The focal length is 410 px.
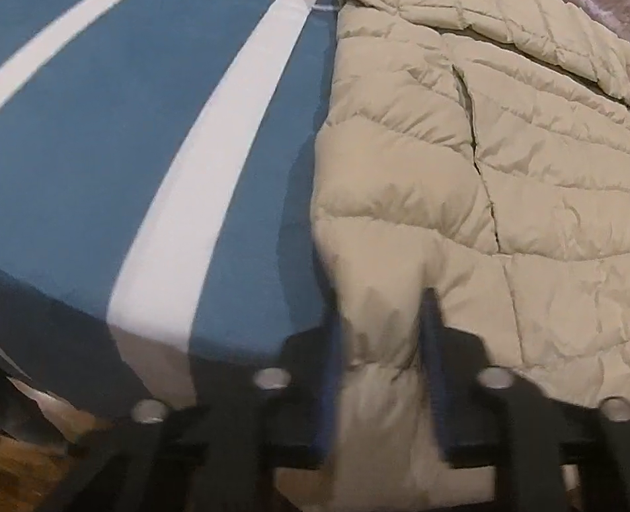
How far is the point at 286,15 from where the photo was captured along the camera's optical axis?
0.768 feet

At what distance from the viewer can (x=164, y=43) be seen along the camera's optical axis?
0.185 meters

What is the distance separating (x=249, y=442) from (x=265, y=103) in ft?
0.488

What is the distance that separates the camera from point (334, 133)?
0.473 ft

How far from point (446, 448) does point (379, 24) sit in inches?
8.67

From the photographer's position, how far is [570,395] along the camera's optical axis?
4.52 inches

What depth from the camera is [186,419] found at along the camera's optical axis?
0.238 feet

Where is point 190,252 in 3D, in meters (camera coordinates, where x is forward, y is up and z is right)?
(0.125, 0.000, -0.040)

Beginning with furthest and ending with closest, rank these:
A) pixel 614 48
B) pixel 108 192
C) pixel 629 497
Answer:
pixel 614 48, pixel 108 192, pixel 629 497

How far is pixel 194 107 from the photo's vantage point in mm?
162

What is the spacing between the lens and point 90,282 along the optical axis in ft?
0.366

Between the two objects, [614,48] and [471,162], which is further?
[614,48]

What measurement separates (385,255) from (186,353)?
0.066 m

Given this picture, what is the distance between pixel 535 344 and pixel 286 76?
165 mm

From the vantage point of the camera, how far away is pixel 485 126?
0.567 feet

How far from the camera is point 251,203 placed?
0.141m

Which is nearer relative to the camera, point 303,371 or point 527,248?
point 303,371

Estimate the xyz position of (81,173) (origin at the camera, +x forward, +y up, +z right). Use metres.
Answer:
(0.130, 0.026, -0.087)

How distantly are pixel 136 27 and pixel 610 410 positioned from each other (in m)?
0.261

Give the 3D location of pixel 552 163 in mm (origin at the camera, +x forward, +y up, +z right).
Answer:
(176, 45, 118)

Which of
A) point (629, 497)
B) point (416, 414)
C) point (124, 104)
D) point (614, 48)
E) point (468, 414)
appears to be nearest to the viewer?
point (629, 497)

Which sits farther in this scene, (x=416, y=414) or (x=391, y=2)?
(x=391, y=2)

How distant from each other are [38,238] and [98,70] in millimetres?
96
